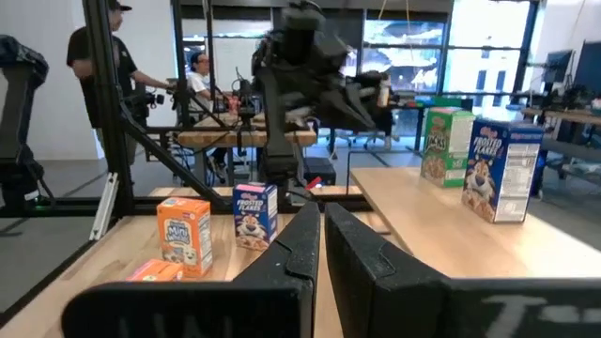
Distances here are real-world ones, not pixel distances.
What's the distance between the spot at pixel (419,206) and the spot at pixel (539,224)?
0.14 metres or so.

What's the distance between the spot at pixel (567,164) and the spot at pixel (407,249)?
4.25 metres or so.

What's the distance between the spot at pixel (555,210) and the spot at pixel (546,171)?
1.17 metres or so.

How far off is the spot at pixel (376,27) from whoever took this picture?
Around 4.45 metres.

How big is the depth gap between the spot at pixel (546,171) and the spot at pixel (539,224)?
Looks like 3.24 metres.

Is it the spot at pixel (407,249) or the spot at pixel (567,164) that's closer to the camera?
The spot at pixel (407,249), by the look of it.

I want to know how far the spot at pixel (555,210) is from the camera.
Its depth is about 2.70 metres.

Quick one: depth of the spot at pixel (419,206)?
Roughly 0.43 metres from the viewpoint.

